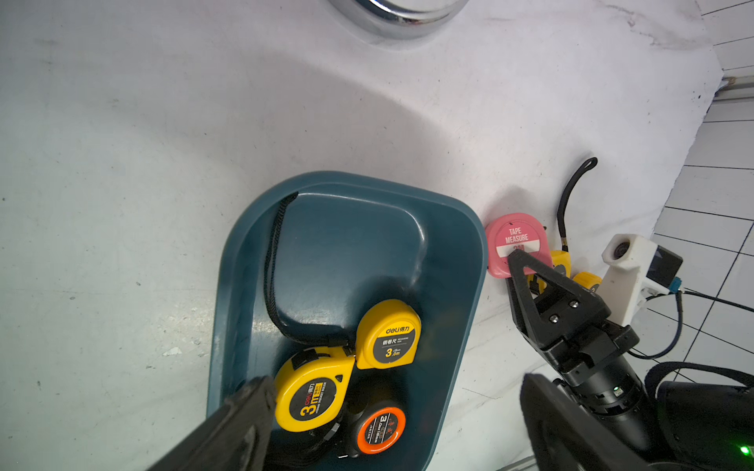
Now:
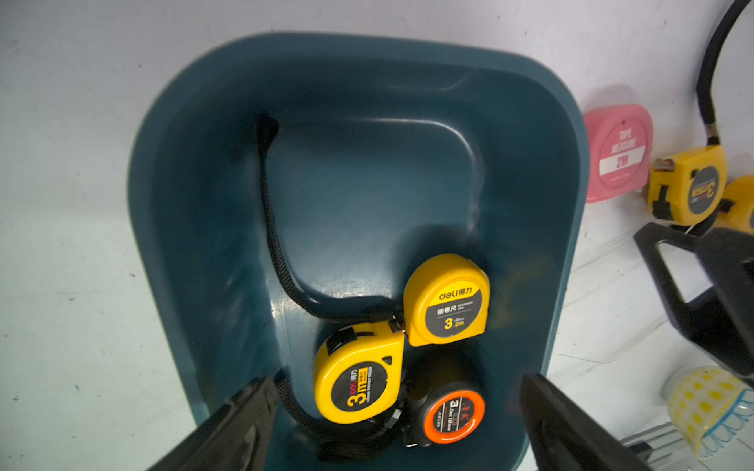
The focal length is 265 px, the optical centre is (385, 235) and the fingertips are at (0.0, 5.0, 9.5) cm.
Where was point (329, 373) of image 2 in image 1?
[293, 385]
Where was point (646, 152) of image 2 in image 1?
[541, 243]
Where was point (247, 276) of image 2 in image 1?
[243, 298]
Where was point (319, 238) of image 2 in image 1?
[303, 274]
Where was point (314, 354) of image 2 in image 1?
[276, 369]
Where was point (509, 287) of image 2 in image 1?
[433, 329]
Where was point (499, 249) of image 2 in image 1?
[430, 301]
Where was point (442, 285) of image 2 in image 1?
[389, 322]
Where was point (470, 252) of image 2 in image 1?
[410, 300]
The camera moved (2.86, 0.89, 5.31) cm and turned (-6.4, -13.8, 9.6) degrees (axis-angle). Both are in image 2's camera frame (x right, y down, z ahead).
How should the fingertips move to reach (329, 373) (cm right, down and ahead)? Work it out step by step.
Match in image 1: (293, 385)
Lens distortion: small
With the camera's turn undone = (293, 385) rotated by (6.4, 13.8, -9.6) degrees = (384, 350)
Parallax in x = 384 - 329 = 55 px
Pixels from centre = 384 - 385 = -1 px
Depth = (focal length * move right - pixels from centre * move ahead) / parallax = (265 * 2.86 - (-1) * 5.31) / 55 = (757.9 - (-5.31)) / 55 = 763.21 / 55 = 13.9 cm
Right of the camera ≈ -3.0 cm
Down from the camera ≈ 6.8 cm
Offset = (right, down, depth) - fingertips = (-3.0, 6.8, 13.9) - (0.0, 5.0, 9.5) = (-3.0, 1.8, 4.4) cm
Between the fingers? no
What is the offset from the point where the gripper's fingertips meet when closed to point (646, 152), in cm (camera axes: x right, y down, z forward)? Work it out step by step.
Match in image 1: (541, 243)
Lens distortion: small, but non-square pixels can throw off triangulation
Estimated depth ≈ 17.9 cm
Right of the camera ≈ 17.6 cm
Down from the camera ≈ -5.3 cm
Offset = (right, down, depth) - fingertips = (17.6, -5.3, 17.9) - (0.0, 5.0, 9.5) = (17.6, -10.3, 8.4) cm
Between the fingers? no
